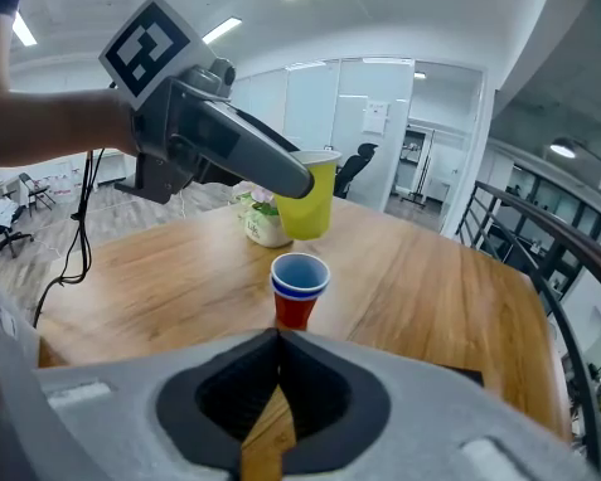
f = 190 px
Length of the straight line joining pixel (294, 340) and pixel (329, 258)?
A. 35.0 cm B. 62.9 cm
A
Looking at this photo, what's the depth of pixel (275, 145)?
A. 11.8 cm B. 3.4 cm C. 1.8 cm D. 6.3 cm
A
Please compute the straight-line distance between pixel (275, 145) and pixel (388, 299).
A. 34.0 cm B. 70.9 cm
A
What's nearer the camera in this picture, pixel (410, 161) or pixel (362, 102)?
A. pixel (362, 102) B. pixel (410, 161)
A
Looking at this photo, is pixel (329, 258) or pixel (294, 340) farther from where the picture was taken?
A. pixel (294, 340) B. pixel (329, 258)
B
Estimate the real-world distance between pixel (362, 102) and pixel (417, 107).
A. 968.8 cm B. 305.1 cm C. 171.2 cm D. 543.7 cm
C
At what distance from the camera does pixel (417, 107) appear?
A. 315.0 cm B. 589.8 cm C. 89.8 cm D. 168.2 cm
A
